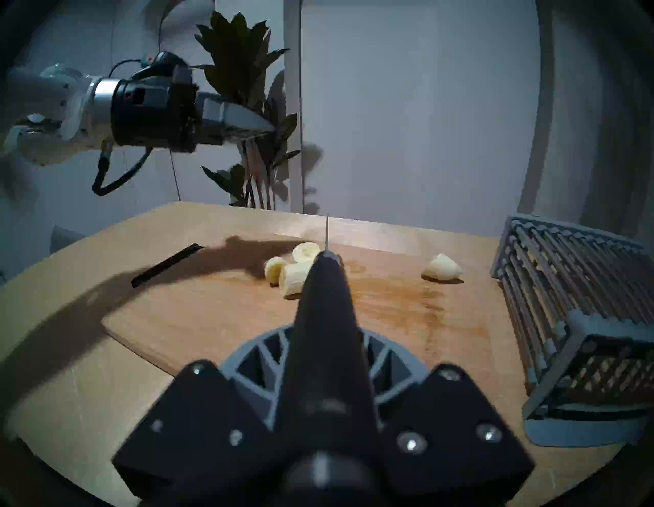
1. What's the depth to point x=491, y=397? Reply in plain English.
Roughly 15.3 cm.
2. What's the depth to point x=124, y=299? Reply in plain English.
Roughly 25.6 cm.
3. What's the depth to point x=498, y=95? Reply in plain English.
Roughly 98.7 cm.
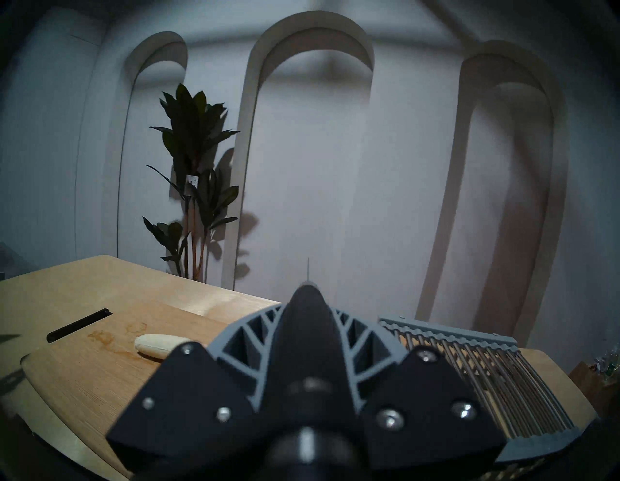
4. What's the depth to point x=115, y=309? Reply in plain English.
Roughly 38.4 cm.
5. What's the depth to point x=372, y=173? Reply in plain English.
Roughly 133.7 cm.
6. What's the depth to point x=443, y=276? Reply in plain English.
Roughly 149.9 cm.
